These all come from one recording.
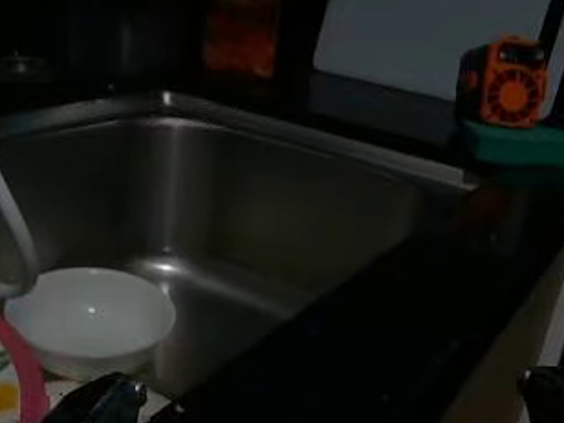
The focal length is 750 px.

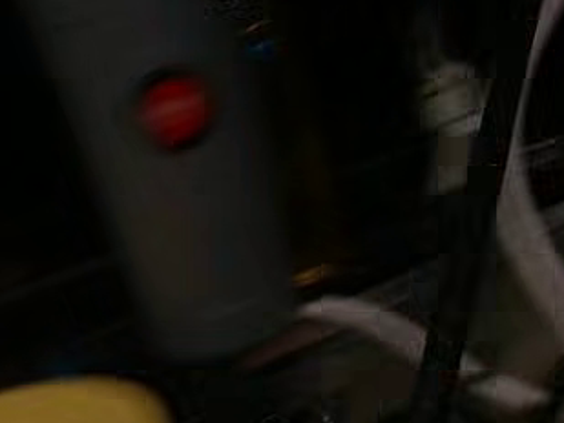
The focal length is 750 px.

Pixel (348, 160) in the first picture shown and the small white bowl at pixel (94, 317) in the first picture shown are 276 mm apart.
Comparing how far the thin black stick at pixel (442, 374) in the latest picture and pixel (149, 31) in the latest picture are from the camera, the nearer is the thin black stick at pixel (442, 374) in the latest picture.
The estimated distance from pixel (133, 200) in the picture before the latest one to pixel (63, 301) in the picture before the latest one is 144 mm.
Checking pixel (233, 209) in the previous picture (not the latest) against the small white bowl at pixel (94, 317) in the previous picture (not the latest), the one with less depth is the small white bowl at pixel (94, 317) in the previous picture (not the latest).
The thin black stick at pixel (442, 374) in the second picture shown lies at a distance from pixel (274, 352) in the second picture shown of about 353 mm.
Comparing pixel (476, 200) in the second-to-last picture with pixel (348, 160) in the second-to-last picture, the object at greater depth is pixel (348, 160) in the second-to-last picture.
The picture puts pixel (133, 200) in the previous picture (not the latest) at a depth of 739 mm.
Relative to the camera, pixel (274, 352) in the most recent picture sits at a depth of 456 mm.
